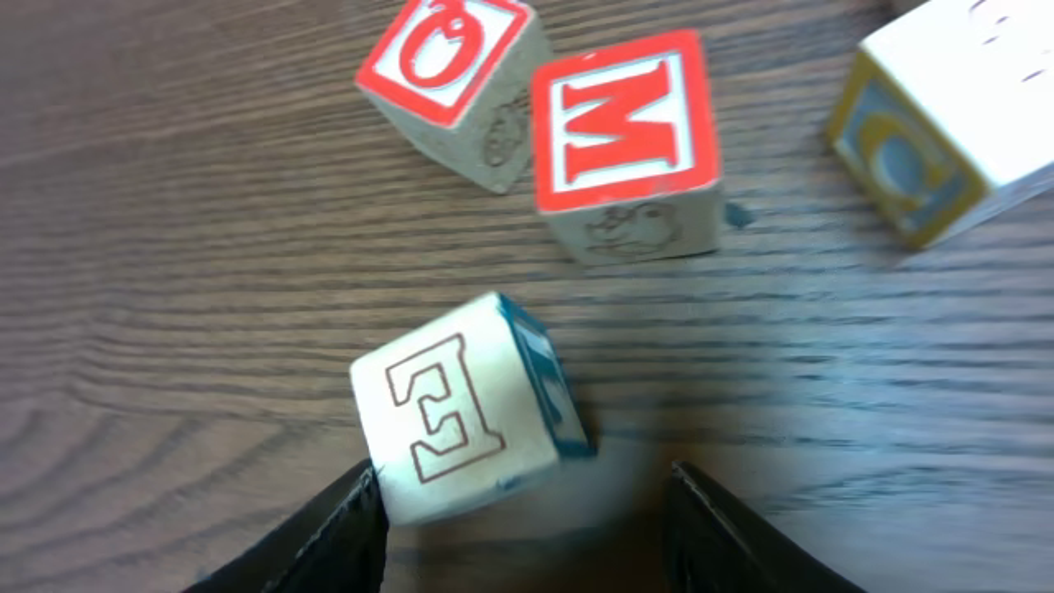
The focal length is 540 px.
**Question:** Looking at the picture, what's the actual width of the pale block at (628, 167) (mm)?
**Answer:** 30mm

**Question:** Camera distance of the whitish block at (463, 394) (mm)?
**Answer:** 87mm

